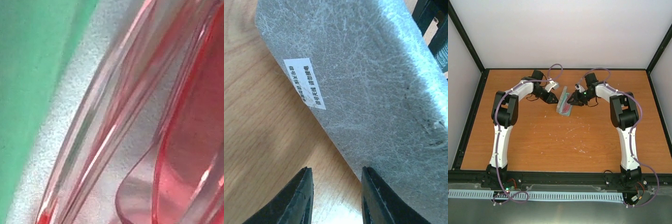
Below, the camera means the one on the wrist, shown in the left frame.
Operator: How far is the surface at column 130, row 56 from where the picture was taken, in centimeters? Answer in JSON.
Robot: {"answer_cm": 10.0}
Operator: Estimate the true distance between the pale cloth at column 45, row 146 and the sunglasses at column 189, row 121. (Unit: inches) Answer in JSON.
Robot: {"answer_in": 1.8}
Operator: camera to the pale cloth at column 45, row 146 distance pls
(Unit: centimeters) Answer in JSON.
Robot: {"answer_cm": 11.7}
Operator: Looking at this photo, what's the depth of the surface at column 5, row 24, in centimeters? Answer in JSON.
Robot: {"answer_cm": 9.5}
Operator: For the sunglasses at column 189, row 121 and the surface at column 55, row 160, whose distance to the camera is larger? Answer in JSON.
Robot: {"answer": "surface at column 55, row 160"}
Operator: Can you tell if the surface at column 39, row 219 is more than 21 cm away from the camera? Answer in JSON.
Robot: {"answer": false}
